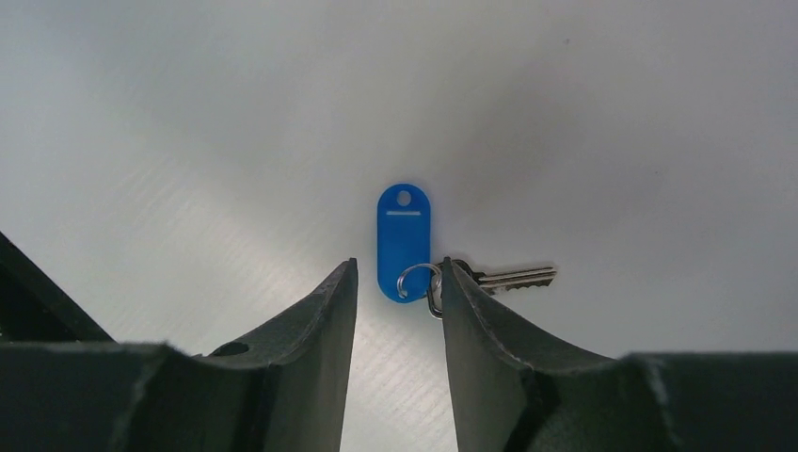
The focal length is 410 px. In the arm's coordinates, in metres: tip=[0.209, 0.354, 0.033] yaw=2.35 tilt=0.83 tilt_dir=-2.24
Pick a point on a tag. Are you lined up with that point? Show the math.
Tag: pixel (403, 206)
Spot straight below the gripper: (405, 262)
Error right in the image ≈ -0.001 m
Error up in the image ≈ 0.023 m
Image right, in the arm's axes = (cos(yaw), sin(yaw)) = (cos(2.35), sin(2.35)) = (-0.703, 0.711)
Image up, in the arm's axes = (-sin(yaw), cos(yaw)) = (-0.711, -0.703)
Move = error right × image right + error up × image up = -0.001 × (-0.703, 0.711) + 0.023 × (-0.711, -0.703) = (-0.016, -0.017) m
New position = tip + move = (0.209, 0.354) + (-0.016, -0.017) = (0.193, 0.337) m
Distance to move = √((-0.016)² + (-0.017)²) = 0.023 m
Lined up (within 0.02 m)? 0.023 ≥ 0.02, so no
